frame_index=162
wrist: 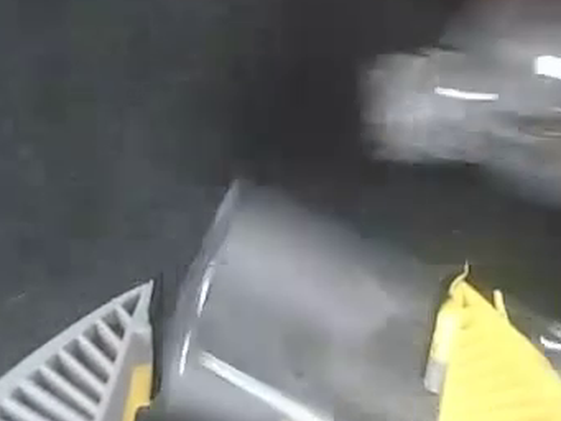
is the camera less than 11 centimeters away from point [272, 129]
no
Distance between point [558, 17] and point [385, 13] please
About 3.5 centimeters.
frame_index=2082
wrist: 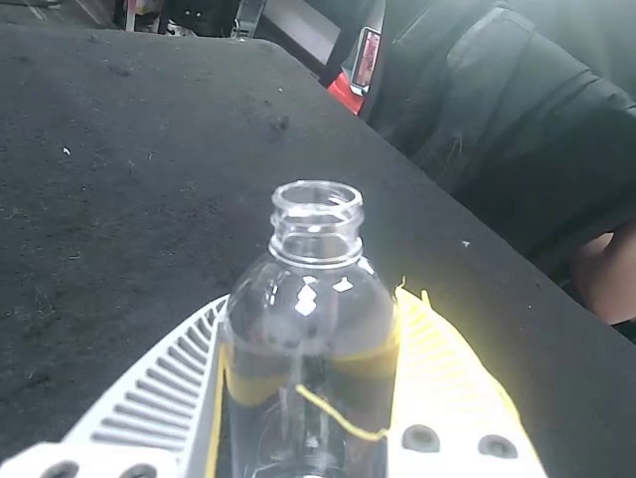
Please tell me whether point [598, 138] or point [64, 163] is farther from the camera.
Point [598, 138] is the more distant one.
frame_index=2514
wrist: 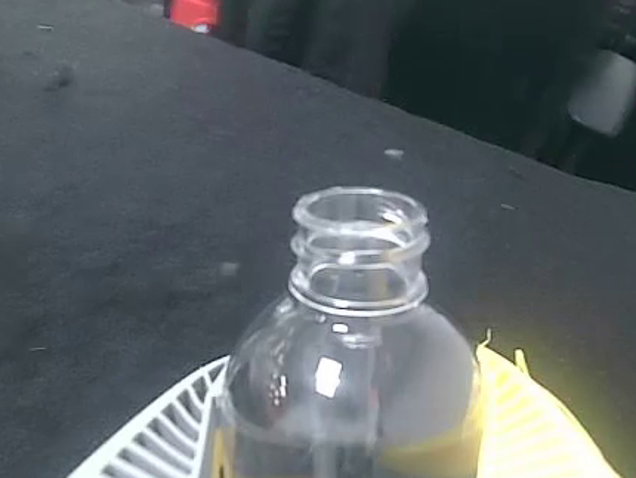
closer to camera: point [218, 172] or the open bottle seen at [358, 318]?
The open bottle seen at [358, 318] sits closer.
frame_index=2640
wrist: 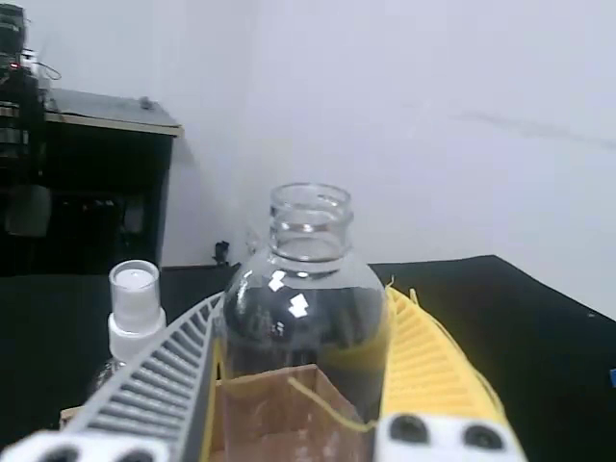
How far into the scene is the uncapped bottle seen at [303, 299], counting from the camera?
Roughly 10.1 centimeters.
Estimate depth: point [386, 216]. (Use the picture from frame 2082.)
Roughly 38.2 centimeters from the viewpoint.
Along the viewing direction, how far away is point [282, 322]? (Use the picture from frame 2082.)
Somewhere near 10.3 centimeters.
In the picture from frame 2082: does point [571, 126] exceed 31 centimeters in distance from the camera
yes
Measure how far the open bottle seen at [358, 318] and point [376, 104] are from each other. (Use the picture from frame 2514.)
It comes to 36.4 centimeters.
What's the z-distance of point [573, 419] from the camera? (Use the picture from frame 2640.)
38.6 centimeters from the camera.
